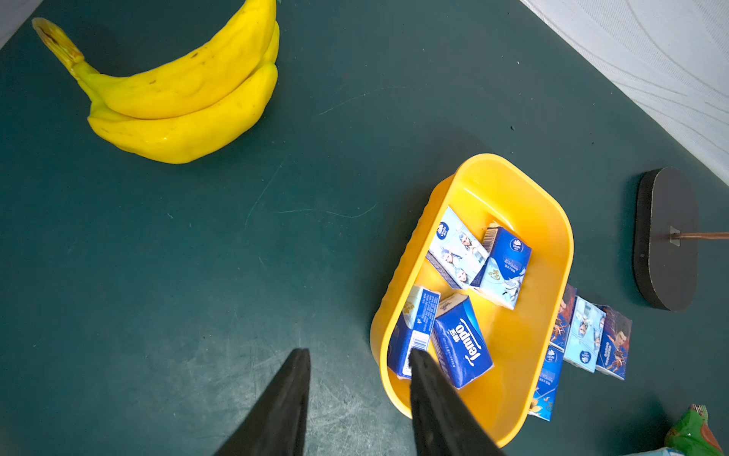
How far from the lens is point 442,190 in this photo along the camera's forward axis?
10.09 inches

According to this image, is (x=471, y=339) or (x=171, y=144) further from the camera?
(x=471, y=339)

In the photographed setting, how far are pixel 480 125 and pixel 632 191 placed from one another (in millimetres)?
296

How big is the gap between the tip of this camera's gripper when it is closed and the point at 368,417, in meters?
0.21

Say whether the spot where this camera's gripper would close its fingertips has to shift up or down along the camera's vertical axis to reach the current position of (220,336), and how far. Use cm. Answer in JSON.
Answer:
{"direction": "down", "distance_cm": 4.6}

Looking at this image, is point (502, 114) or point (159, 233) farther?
point (502, 114)

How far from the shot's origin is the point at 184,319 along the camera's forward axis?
0.741 feet

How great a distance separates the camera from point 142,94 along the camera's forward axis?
18.2cm

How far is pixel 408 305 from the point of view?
242mm

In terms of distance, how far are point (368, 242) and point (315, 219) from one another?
6.1 centimetres

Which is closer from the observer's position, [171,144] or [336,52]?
[171,144]

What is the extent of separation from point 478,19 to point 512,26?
0.06 metres

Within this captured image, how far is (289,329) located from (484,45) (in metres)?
0.41

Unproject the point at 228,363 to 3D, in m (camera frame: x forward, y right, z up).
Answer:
(0.232, -0.120, -0.119)

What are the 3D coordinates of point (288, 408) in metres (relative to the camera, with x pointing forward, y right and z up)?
(0.067, -0.019, -0.045)

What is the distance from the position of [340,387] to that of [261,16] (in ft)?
1.05

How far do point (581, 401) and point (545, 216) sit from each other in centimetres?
24.1

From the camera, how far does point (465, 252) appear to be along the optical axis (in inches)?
10.97

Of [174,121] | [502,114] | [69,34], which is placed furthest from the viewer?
[502,114]

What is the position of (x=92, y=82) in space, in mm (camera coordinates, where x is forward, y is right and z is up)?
(185, -195, 95)

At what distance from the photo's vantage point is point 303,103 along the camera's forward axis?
0.27m

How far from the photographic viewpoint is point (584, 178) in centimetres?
37.9

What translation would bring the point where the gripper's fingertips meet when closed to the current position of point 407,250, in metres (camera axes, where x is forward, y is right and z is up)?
(0.173, 0.048, 0.023)

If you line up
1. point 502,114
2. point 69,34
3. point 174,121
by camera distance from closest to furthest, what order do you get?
1. point 174,121
2. point 69,34
3. point 502,114

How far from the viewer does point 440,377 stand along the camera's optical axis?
0.258 feet

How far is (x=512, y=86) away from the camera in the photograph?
35.7cm

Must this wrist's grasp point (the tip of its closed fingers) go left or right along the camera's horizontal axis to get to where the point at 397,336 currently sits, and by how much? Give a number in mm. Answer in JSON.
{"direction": "right", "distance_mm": 34}
